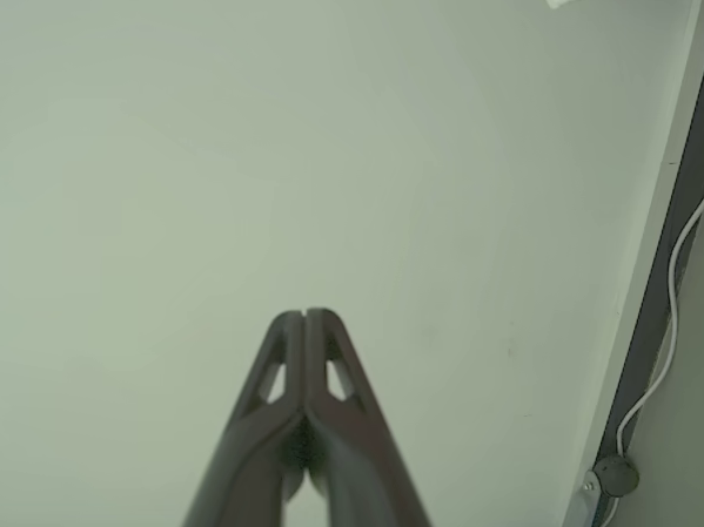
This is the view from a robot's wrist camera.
[request] How far is the surface at (442, 353) from where the picture was taken? Answer in millimeters. No need to be exact.
[reply] roughly 747 mm
[request] Which sits closer to the camera, the surface at (594, 471) or the surface at (332, 121), in this frame?
[reply] the surface at (332, 121)
[request] whether the surface at (523, 342) is farther from the viewer than the surface at (200, 114)
True or false?
[reply] true
[request] How much distance lies between the surface at (143, 437) and the surface at (523, 342), point to point? Answer in millimeters. No need to be exact.
[reply] roughly 507 mm
[request] Check: the surface at (448, 240) nearer than 1000 mm to camera? True or false?
[reply] true
[request] Straight-line distance, the surface at (442, 353) to the surface at (332, 121)? Answer in millimeters. No need to be exact.
[reply] roughly 328 mm
[request] Can you tell if the surface at (143, 437) is more than 400 mm away from the camera? True or false?
[reply] true
[request] What is the direct line distance between the surface at (200, 114) and the surface at (448, 240)? Answer in millimeters. No need to be exact.
[reply] roughly 306 mm
